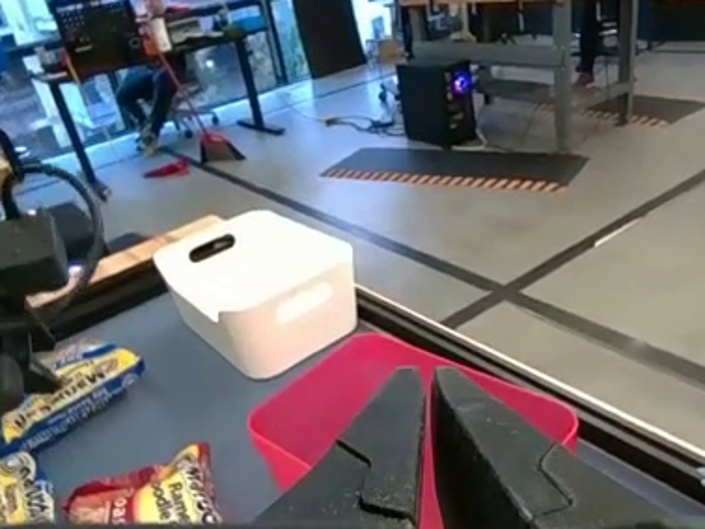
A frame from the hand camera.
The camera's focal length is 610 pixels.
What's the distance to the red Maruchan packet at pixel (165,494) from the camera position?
15.0 in

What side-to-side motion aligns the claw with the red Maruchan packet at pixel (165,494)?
left 5.7 in

